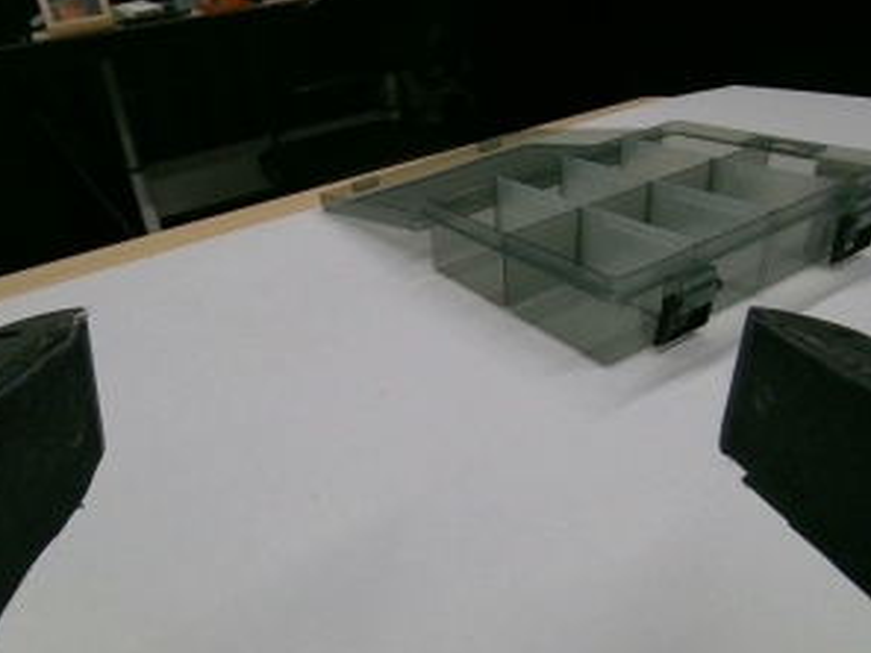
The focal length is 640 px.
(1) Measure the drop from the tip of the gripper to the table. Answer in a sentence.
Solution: The fingertips are 9.6 cm off the table.
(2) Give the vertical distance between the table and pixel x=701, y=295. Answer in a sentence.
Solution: Pixel x=701, y=295 is 2.5 cm above the table.
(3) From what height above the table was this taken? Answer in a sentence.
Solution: The camera is 15.5 cm above the table.
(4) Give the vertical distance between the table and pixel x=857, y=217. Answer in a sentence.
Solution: Relative to the table, the height of pixel x=857, y=217 is 2.7 cm.
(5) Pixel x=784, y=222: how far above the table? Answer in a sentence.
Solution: Pixel x=784, y=222 is 3.6 cm above the table.
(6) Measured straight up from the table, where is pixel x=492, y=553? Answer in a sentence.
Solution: Pixel x=492, y=553 is 0.0 cm above the table.
